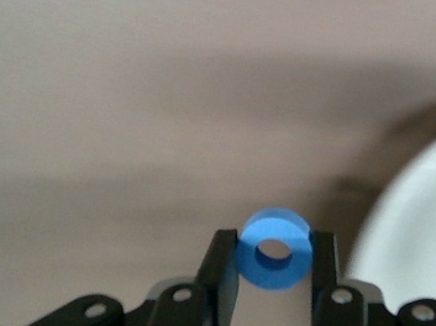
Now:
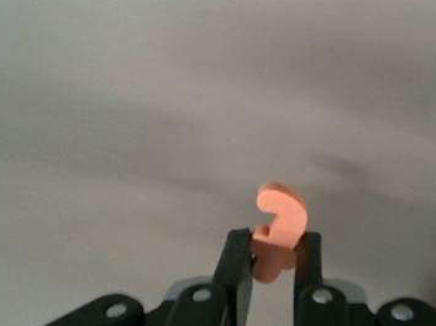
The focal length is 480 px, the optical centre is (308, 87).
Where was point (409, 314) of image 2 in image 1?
on the gripper
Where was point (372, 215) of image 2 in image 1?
[221, 142]
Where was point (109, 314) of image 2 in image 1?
on the gripper
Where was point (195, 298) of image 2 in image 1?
on the gripper
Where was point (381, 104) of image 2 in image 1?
[200, 22]
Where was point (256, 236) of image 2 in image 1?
on the gripper
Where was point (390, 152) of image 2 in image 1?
[223, 71]
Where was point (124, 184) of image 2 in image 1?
out of view
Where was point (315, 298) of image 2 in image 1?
on the gripper
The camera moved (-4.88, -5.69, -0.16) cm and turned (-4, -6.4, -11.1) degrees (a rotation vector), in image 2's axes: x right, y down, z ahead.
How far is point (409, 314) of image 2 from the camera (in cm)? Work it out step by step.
Match in image 1: it moves with the camera, so can't triangulate
Depth by eye ≈ 10.7 cm
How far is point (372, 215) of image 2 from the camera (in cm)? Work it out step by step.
Match in image 1: (221, 142)
Lens distortion: small
With the camera's turn undone = (221, 142) rotated by (4, 6.4, 11.1) degrees = (270, 96)
Disparity in y = 96 - 215 = -119 px
Pixels from centre = 96 - 87 = 9 px
Depth = (focal length · move down - pixels from centre · move ahead) / disparity = (480 · (-5.69) - 9 · (-0.16)) / (-119) = (-2731.2 - (-1.44)) / (-119) = -2729.76 / (-119) = 22.9 cm
